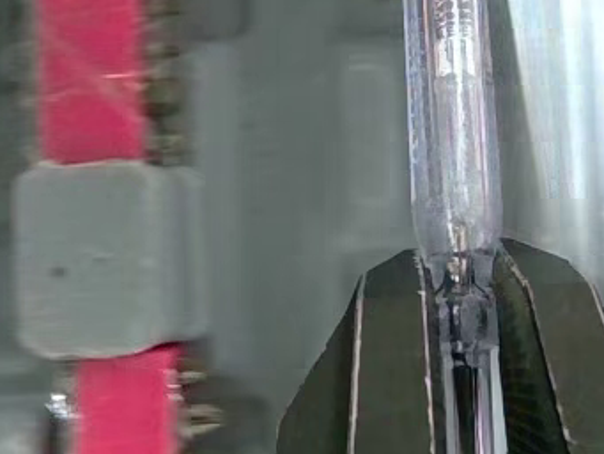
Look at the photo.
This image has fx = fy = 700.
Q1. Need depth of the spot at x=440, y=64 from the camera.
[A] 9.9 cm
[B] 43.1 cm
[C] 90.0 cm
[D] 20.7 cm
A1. A

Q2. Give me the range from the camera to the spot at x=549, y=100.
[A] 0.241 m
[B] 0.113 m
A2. B

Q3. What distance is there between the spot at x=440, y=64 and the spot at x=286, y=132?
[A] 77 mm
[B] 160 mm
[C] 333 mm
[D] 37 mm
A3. D

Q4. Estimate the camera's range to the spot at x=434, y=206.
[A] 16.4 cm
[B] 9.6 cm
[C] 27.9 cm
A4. B

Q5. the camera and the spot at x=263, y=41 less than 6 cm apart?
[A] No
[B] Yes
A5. A

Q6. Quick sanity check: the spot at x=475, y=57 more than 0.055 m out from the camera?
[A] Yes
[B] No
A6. A

